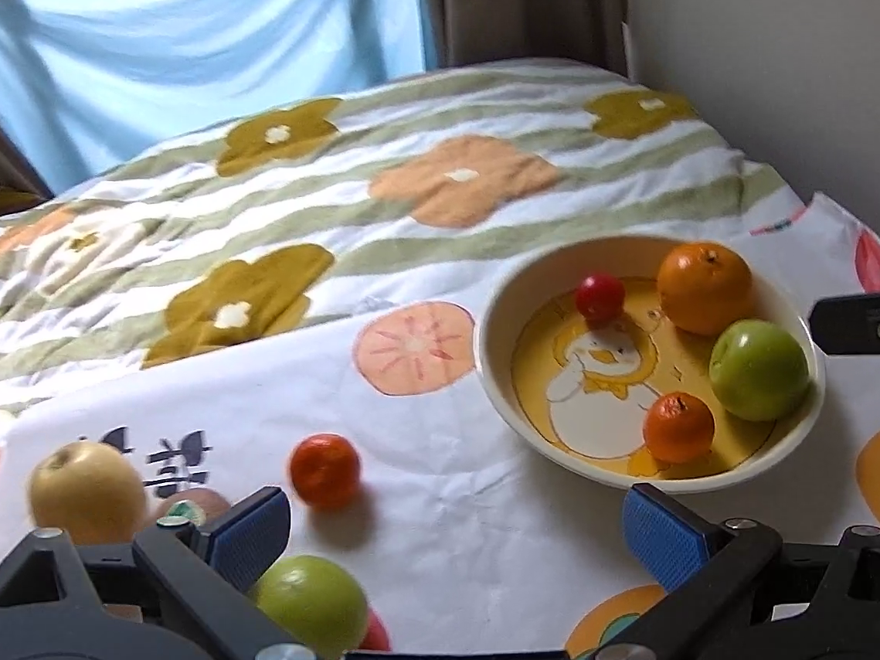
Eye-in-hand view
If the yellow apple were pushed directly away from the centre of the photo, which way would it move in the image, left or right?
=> Left.
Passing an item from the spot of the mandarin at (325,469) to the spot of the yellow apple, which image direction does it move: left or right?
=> Left.
